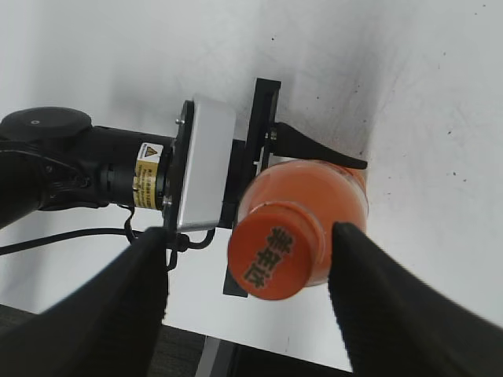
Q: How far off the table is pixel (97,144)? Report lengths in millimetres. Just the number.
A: 116
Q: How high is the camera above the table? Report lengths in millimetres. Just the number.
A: 358
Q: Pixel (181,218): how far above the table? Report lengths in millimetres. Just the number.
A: 174
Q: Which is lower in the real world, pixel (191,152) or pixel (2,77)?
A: pixel (2,77)
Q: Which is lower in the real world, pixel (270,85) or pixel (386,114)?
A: pixel (386,114)
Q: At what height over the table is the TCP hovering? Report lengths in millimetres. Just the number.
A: 243
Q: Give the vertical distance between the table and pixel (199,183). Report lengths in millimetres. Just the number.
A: 169
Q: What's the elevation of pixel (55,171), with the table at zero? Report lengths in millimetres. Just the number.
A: 136
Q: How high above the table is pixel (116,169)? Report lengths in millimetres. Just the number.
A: 117
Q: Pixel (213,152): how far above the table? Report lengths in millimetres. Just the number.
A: 164
